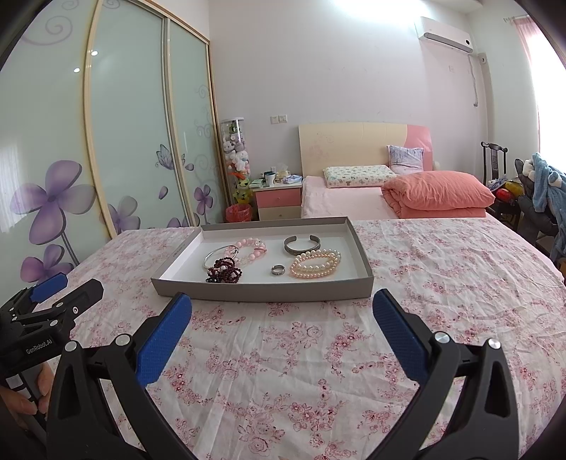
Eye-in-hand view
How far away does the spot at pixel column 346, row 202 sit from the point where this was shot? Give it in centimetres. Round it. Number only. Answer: 149
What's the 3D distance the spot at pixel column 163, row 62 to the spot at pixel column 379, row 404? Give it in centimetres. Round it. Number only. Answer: 202
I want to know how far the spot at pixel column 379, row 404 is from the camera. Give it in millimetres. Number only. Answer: 132
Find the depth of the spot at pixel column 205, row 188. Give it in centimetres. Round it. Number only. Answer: 195
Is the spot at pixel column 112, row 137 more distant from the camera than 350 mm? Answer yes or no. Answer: yes
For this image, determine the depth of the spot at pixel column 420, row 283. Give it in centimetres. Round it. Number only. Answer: 27
